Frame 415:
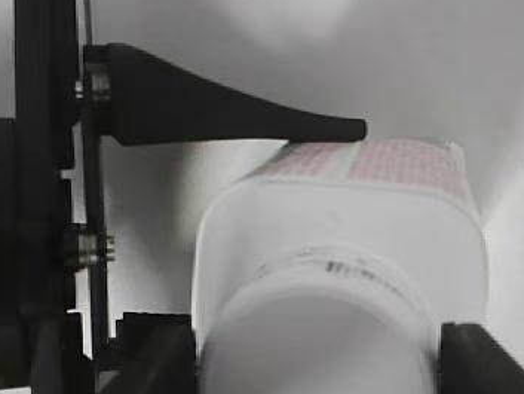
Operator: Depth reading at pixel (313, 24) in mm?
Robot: approximately 220 mm
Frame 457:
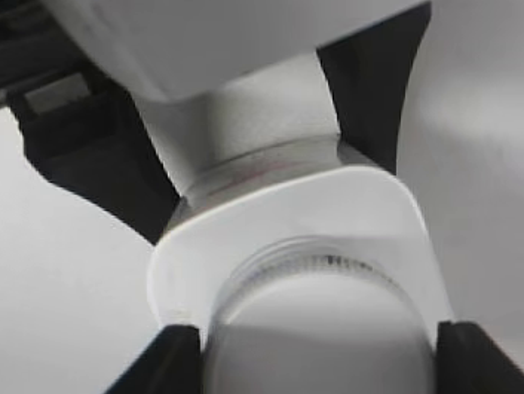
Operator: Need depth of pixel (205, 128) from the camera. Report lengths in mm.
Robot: approximately 240 mm
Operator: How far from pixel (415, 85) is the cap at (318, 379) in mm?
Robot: approximately 141 mm
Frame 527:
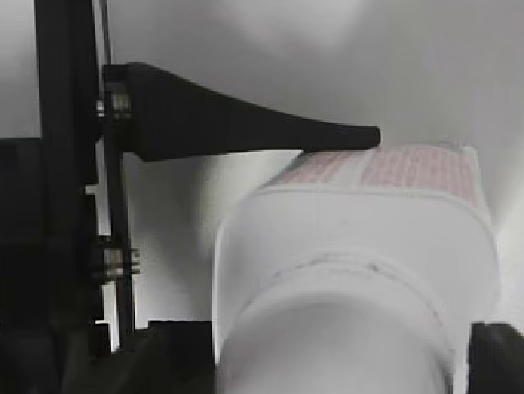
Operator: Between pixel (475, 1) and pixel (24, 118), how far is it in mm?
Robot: approximately 154 mm
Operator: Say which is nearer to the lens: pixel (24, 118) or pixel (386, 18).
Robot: pixel (386, 18)
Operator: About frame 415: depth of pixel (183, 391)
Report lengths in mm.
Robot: approximately 107 mm
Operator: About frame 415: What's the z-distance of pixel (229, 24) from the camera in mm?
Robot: approximately 227 mm
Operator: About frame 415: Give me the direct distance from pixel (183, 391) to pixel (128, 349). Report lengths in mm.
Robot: approximately 99 mm
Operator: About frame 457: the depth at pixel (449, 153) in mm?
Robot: approximately 236 mm
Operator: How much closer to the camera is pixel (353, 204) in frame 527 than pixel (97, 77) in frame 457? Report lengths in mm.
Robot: 43 mm
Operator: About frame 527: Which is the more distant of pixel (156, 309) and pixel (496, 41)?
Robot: pixel (156, 309)
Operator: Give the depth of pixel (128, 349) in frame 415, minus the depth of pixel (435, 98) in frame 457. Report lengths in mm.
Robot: -32 mm
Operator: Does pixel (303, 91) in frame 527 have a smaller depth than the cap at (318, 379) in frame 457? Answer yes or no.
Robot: no
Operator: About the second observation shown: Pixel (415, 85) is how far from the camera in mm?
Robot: approximately 234 mm
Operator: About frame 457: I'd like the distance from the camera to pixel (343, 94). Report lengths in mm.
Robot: approximately 206 mm
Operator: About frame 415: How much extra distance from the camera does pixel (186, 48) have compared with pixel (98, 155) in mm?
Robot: approximately 48 mm
